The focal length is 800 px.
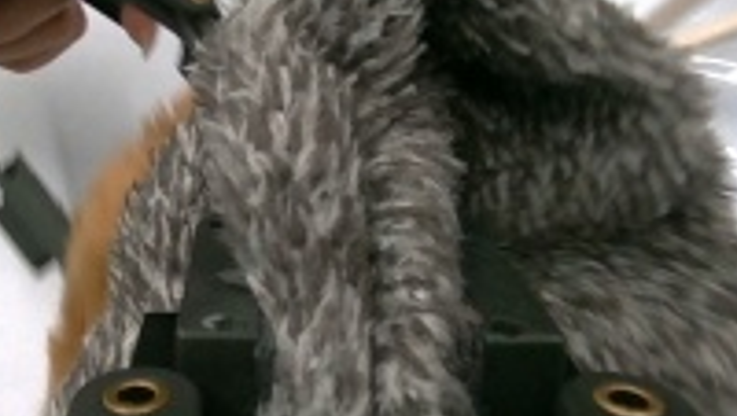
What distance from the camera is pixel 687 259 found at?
0.345 ft

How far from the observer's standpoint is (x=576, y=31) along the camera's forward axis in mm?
97

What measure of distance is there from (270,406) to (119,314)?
0.031 meters

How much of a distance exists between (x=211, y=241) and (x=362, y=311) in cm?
2.1

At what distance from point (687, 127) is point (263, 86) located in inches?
2.09

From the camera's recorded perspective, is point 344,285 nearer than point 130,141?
Yes

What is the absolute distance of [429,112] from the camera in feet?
0.305

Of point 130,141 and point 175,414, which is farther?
point 130,141

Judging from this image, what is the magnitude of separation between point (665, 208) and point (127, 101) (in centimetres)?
26.8

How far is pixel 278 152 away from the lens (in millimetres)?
81

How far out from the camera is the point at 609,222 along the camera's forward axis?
0.353 ft

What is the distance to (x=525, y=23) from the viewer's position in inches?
3.75

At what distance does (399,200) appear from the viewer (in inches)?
3.32

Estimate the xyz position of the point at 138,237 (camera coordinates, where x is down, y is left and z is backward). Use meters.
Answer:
(0.004, 0.028, -0.095)

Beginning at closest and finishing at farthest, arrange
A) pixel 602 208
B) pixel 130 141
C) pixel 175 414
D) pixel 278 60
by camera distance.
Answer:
pixel 175 414 < pixel 278 60 < pixel 602 208 < pixel 130 141

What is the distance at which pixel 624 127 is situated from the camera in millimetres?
102

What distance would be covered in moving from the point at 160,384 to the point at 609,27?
66mm

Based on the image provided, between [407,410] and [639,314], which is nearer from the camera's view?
[407,410]

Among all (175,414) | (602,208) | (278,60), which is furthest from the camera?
(602,208)

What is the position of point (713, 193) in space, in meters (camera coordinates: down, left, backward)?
(-0.002, -0.043, -0.108)

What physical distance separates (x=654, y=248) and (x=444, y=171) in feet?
0.110

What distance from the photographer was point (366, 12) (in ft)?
0.290

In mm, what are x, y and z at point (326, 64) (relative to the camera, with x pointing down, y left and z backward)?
(-16, 5, -87)
